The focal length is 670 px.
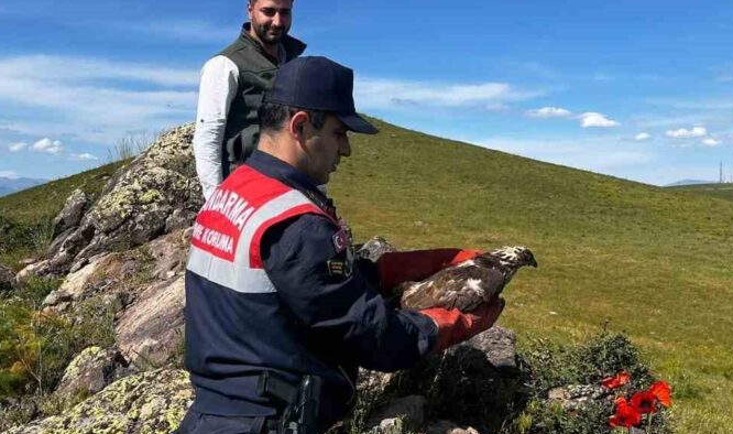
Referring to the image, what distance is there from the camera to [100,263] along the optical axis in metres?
11.4

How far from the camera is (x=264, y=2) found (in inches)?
223

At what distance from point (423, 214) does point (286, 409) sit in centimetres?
3631

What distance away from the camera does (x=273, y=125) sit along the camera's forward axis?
2971mm

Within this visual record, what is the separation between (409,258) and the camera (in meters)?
3.79

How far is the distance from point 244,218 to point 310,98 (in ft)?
1.95

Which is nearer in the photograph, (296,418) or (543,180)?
(296,418)

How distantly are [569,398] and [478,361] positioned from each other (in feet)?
2.95

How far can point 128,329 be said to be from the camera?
8.13m

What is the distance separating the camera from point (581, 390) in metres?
6.64

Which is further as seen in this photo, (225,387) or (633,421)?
(633,421)

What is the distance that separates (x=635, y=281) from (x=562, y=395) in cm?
2448

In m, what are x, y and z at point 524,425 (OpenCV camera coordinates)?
(1.39, 1.84, 6.14)

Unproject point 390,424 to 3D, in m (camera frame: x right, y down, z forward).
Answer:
(0.18, 1.66, 5.51)

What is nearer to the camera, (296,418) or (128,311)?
(296,418)

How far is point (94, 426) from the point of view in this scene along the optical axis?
507 centimetres

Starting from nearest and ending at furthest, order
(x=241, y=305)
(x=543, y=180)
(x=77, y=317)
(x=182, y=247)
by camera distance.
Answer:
1. (x=241, y=305)
2. (x=77, y=317)
3. (x=182, y=247)
4. (x=543, y=180)

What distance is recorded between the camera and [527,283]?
26.3m

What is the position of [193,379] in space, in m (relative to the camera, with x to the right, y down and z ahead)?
(-0.83, 0.77, 3.21)

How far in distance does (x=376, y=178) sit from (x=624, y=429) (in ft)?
142

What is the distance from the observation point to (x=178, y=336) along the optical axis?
7080 millimetres

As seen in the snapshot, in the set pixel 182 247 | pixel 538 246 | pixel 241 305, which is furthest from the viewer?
pixel 538 246

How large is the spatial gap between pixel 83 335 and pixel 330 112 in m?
6.10
